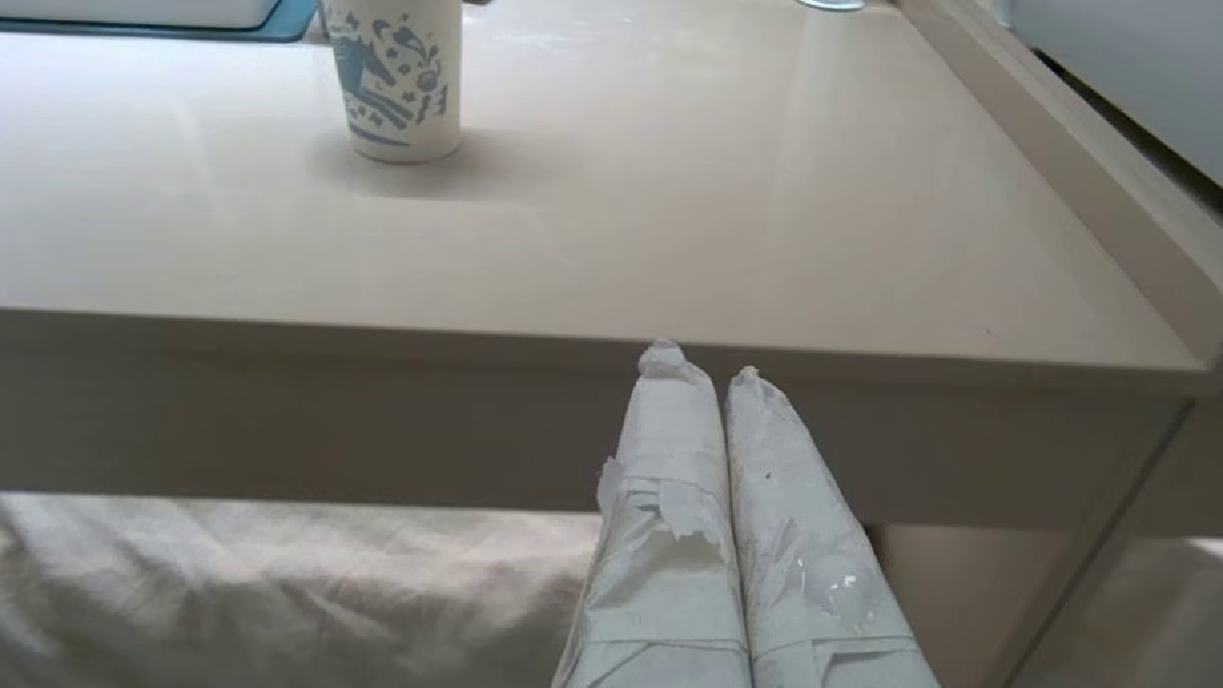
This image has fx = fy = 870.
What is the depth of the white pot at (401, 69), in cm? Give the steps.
Actual span ≈ 5.4 cm
Edge pixels: (338, 69), (459, 69)
Span in the image = 459 - 338 = 121 px
Distance from the camera = focal length · actual span / span in the image = 870 · 5.4 / 121 = 38.8 cm
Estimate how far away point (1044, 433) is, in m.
0.367
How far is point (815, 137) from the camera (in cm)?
48.5
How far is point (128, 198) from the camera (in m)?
0.368
